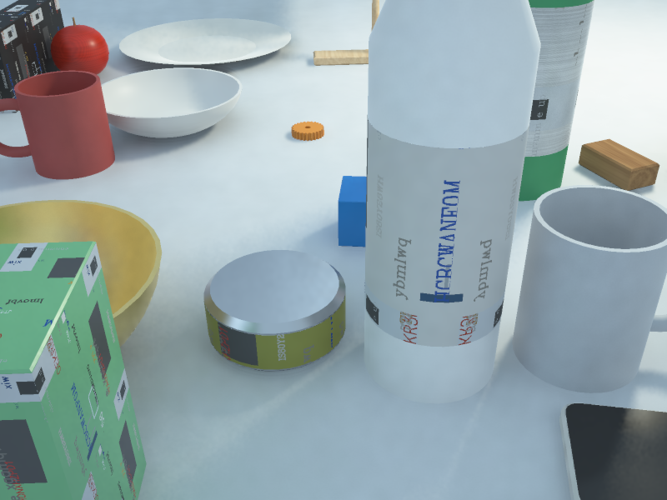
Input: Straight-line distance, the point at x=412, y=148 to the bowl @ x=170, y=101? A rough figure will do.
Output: 52 cm
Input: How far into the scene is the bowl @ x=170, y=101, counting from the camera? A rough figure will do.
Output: It's roughly 76 cm from the lens.
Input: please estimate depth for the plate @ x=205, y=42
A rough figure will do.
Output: Roughly 98 cm from the viewpoint.
